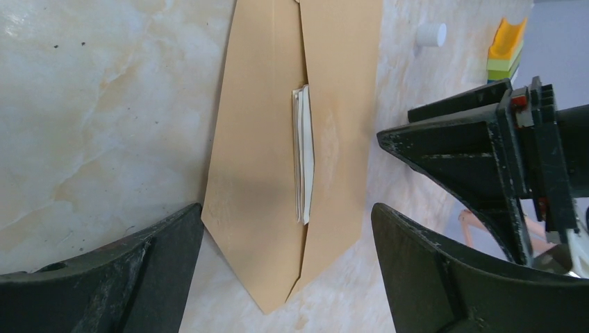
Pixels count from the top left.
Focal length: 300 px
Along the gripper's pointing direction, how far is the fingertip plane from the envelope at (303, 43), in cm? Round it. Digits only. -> 9
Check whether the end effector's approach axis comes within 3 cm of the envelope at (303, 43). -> Nope.
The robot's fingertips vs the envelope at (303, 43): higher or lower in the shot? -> Lower.
